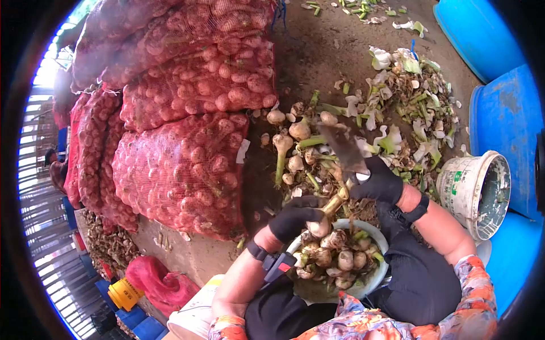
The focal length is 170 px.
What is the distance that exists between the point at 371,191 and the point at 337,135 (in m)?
0.123

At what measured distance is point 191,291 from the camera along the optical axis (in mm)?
659

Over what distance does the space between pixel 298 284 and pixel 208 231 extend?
35.5 cm

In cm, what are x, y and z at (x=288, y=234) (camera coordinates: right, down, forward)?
(0.8, 11.4, 30.4)

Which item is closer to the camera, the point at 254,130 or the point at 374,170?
the point at 374,170

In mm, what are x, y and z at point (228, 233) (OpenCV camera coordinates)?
(-173, 189, 493)

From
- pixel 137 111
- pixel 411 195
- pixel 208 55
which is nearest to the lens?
pixel 411 195

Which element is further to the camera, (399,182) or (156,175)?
(156,175)

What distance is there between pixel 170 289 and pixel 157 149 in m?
0.746

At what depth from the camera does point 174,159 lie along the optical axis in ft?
1.349

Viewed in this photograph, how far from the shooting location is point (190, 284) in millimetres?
684

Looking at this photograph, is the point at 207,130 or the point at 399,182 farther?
the point at 207,130

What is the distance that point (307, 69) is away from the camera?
1.667ft

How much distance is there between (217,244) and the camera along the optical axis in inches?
23.96

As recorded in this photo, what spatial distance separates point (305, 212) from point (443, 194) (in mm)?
495

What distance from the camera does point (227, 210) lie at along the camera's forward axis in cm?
48.7

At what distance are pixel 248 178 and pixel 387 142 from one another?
458 mm

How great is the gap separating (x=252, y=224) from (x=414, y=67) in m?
0.753

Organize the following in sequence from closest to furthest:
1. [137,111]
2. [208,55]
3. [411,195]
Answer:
1. [411,195]
2. [208,55]
3. [137,111]

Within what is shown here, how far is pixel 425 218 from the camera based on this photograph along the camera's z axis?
0.225 metres

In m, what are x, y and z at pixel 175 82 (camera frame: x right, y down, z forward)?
(-0.338, -0.282, 0.408)

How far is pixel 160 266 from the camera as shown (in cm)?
69.1

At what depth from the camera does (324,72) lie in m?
0.509
